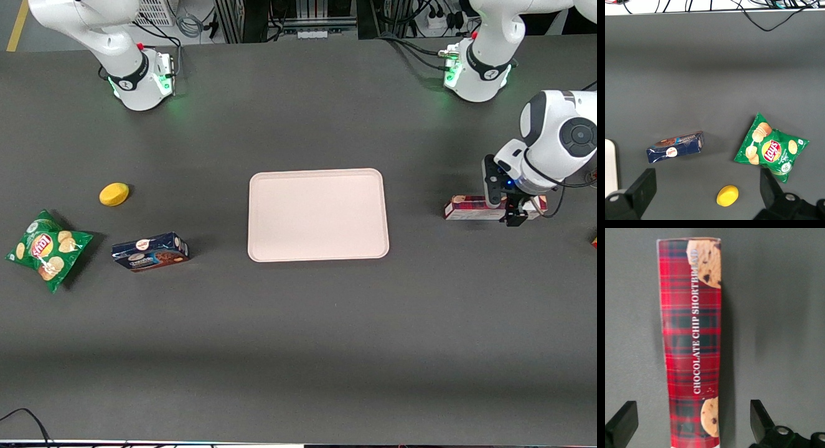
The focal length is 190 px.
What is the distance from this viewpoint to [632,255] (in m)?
0.20

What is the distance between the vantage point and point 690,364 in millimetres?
127

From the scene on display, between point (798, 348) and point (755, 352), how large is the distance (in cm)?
5.0

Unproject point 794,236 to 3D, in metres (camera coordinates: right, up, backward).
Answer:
(0.083, 0.106, -0.205)

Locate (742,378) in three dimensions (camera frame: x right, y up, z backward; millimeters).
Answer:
(31, -47, -227)

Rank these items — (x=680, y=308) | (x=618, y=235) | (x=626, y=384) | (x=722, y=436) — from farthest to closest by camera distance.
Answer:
(x=722, y=436)
(x=626, y=384)
(x=618, y=235)
(x=680, y=308)

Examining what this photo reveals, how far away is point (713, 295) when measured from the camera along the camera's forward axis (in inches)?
4.84

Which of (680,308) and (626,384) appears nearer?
(680,308)

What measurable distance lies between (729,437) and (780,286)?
18.8cm

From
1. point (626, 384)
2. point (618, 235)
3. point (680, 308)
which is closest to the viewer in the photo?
point (680, 308)

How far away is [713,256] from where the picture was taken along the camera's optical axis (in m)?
0.12

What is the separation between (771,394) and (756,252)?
162 mm

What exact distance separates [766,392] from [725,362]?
0.204ft

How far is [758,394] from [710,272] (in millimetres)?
165

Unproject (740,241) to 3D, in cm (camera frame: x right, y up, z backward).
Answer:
(2.6, 10.0, -20.1)

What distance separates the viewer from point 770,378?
23.0 cm

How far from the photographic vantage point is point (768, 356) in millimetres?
225

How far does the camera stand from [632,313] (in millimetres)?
204

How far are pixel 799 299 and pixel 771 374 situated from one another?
0.09 meters

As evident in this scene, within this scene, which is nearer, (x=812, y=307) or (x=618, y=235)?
(x=618, y=235)

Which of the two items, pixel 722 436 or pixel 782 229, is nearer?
pixel 782 229

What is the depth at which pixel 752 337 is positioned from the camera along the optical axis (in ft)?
0.72

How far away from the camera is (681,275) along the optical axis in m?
0.12
